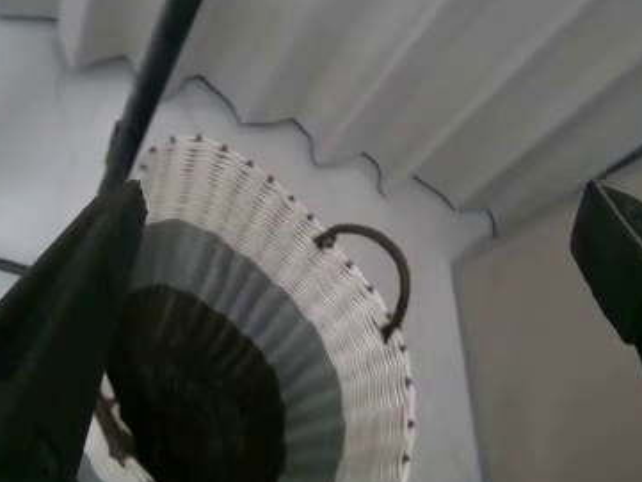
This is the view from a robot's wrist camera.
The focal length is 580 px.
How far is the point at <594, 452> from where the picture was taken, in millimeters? 1055 millimeters
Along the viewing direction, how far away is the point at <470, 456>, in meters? 1.230 meters
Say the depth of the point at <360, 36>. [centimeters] 119.8 centimeters
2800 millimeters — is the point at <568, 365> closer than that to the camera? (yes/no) yes
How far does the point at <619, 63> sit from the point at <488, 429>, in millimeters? 840 millimeters
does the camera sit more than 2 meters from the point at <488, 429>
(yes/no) no
